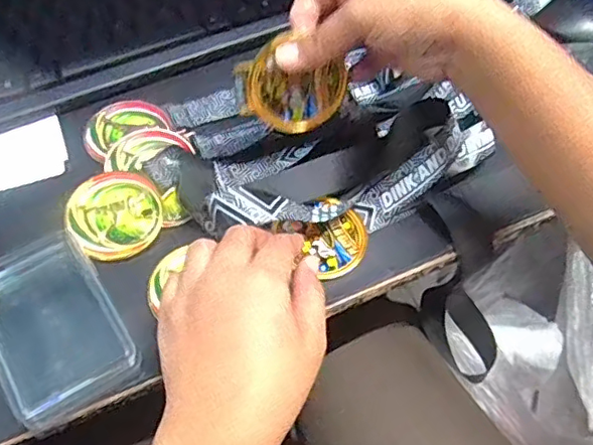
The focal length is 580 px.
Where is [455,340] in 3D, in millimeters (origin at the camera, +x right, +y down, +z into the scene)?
(150, 112, 546)

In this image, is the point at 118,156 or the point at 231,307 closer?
the point at 231,307

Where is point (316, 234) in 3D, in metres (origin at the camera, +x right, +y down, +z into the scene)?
(0.014, 0.008, 0.389)

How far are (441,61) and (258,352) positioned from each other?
0.189 m

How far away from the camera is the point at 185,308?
0.290 metres

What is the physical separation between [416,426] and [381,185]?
0.643 feet

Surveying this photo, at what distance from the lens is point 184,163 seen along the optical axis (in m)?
0.400

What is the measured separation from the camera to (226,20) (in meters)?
0.482

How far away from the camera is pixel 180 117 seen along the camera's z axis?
0.443m

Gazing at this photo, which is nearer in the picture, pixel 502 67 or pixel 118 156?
pixel 502 67

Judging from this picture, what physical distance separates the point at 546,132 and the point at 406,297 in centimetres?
27.4

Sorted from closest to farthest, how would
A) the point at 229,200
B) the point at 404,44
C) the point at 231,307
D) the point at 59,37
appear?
the point at 231,307 < the point at 404,44 < the point at 229,200 < the point at 59,37

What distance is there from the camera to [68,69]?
444 mm

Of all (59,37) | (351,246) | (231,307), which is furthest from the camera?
(59,37)

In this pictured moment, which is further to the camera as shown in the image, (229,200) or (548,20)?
(548,20)

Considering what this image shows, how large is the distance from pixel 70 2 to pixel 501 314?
0.635m

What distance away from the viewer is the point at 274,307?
278mm

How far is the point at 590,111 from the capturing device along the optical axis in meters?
0.296

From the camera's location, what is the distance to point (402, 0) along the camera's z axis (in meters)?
0.308

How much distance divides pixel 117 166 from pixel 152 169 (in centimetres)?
3.0

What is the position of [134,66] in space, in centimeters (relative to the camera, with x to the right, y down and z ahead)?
(-12.9, -12.4, 46.1)

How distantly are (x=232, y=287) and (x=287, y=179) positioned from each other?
147mm

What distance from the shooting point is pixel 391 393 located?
1.515 feet
